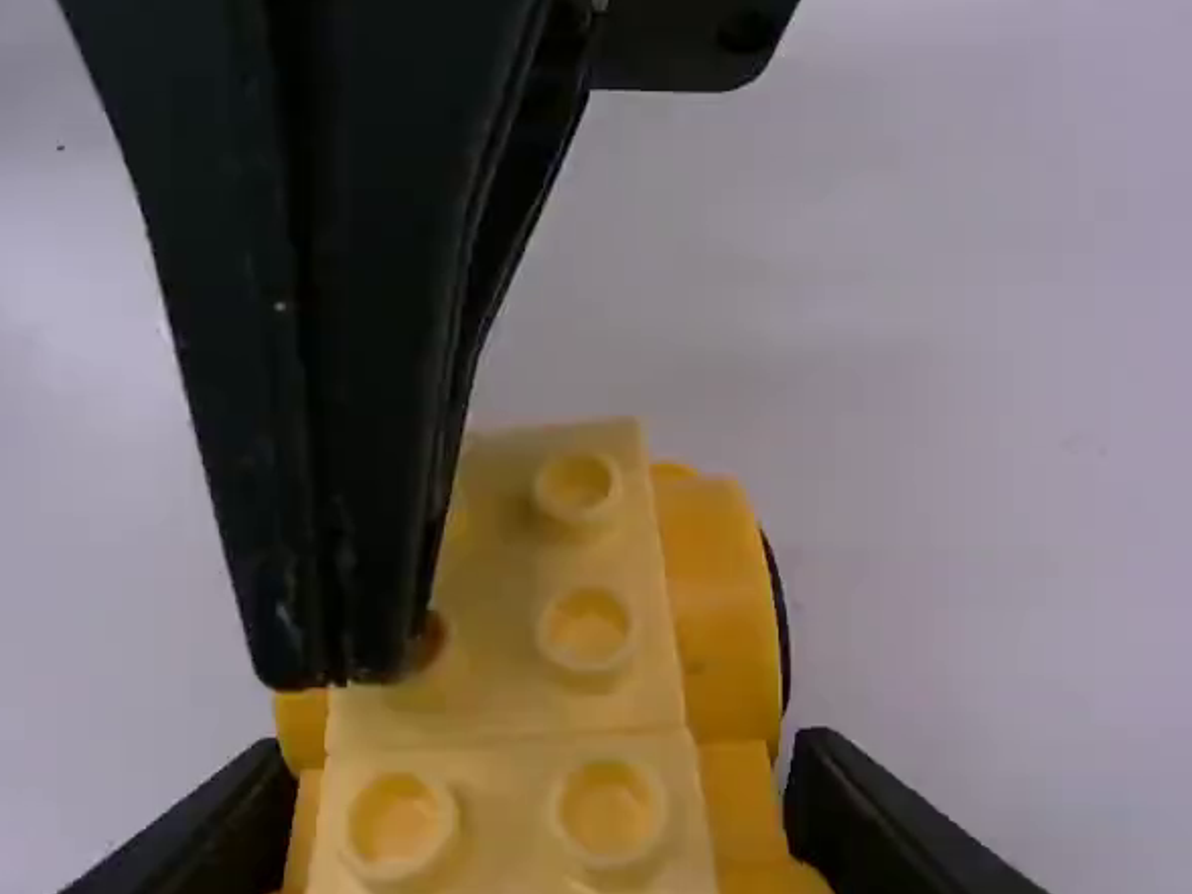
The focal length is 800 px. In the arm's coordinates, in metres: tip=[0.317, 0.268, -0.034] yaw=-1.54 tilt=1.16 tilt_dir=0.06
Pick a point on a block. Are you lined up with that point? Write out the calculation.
Block: at (550, 850)
Going straight down, the gripper lands at: (551, 781)
Offset right in the image ≈ 0.003 m
Offset up in the image ≈ -0.016 m
Image right, in the arm's axes = (cos(yaw), sin(yaw)) = (cos(-1.54), sin(-1.54)) = (0.031, -1.000)
Image up, in the arm's axes = (-sin(yaw), cos(yaw)) = (1.000, 0.031)
Move = offset right × image right + offset up × image up = 0.003 × (0.031, -1.000) + (-0.016) × (1.000, 0.031) = (-0.016, -0.003) m
New position = tip + move = (0.317, 0.268) + (-0.016, -0.003) = (0.301, 0.265) m
Length of the move = √((-0.016)² + (-0.003)²) = 0.016 m
Lined up (within 0.02 m)? 0.016 < 0.02, so yes
